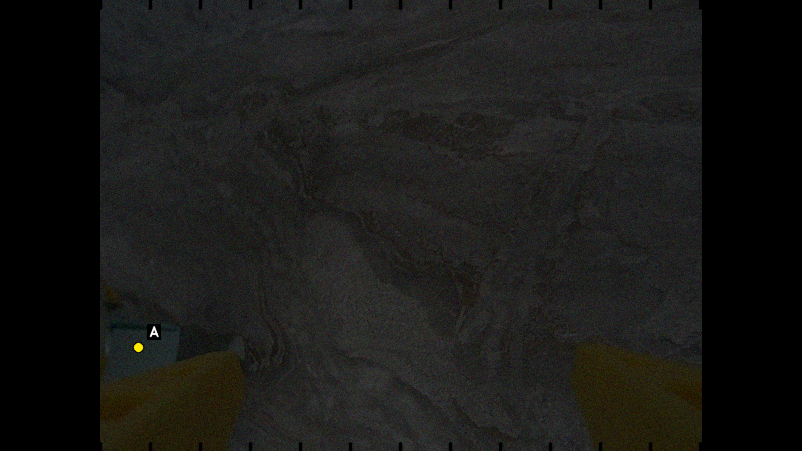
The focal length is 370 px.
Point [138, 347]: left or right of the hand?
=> It's left for point [138, 347].
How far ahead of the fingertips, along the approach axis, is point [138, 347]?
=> Approx. 12.0 cm.
